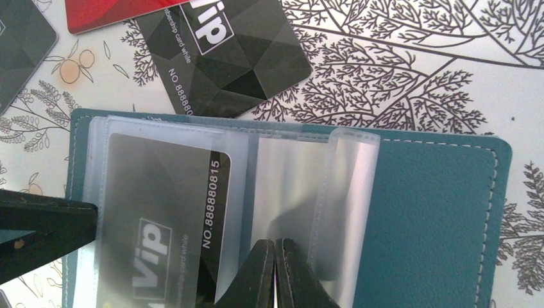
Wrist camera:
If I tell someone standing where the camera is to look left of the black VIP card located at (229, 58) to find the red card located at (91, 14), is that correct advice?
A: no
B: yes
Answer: B: yes
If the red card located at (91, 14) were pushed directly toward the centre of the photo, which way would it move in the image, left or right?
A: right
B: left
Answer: A: right
